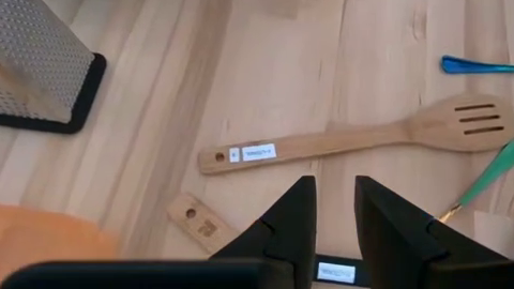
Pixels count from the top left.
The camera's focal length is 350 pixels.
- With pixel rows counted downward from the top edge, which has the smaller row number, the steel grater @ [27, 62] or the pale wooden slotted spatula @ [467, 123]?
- The steel grater
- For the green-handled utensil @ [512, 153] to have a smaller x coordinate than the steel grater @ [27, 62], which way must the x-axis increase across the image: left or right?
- Left
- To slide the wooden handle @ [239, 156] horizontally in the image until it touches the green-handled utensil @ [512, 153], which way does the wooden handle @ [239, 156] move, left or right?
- Right
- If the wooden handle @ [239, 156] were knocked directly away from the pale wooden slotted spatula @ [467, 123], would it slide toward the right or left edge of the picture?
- Left
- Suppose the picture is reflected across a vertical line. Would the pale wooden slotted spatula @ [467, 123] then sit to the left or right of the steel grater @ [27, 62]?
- Left
